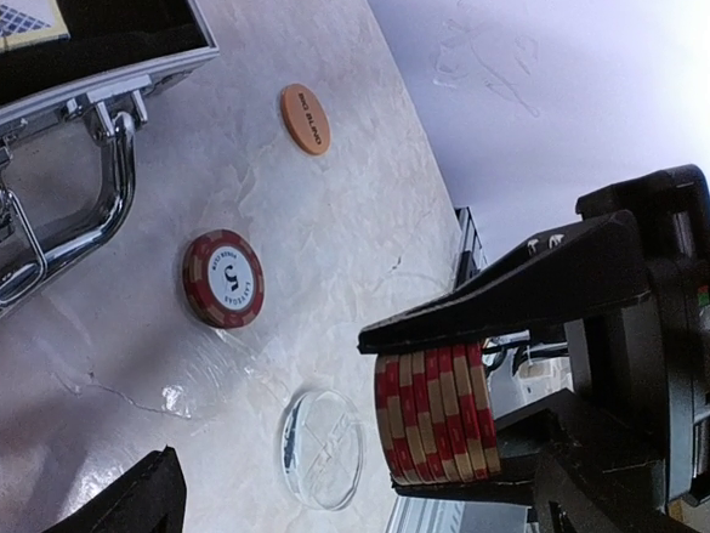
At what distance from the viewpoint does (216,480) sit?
14.1cm

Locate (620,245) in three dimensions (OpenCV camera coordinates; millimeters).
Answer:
(63, -5, 88)

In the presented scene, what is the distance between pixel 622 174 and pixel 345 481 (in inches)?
23.02

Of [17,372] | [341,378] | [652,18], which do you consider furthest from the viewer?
[652,18]

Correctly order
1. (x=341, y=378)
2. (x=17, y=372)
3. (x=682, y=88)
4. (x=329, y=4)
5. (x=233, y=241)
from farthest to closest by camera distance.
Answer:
(x=682, y=88) > (x=329, y=4) > (x=341, y=378) > (x=233, y=241) > (x=17, y=372)

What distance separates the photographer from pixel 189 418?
13.9cm

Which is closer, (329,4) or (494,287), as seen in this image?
(494,287)

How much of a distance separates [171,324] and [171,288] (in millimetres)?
13

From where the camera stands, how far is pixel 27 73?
77 millimetres

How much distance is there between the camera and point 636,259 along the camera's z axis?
0.286 feet

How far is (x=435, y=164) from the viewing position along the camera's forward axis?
0.53 meters

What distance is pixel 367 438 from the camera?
0.24 meters

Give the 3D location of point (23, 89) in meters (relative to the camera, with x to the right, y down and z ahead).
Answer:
(-0.079, -0.042, 0.075)

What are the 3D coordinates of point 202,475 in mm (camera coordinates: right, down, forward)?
(-55, 76, 136)

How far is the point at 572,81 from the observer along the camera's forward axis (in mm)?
496

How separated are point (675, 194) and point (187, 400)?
6.55 inches

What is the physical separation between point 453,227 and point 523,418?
42.6cm

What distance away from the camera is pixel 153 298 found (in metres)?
0.14

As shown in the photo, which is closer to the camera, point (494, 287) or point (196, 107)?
point (494, 287)

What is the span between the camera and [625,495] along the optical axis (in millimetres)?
62

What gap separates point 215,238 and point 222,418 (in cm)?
7.0

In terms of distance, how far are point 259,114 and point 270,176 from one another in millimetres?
36

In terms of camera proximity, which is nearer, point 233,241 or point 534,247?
point 534,247
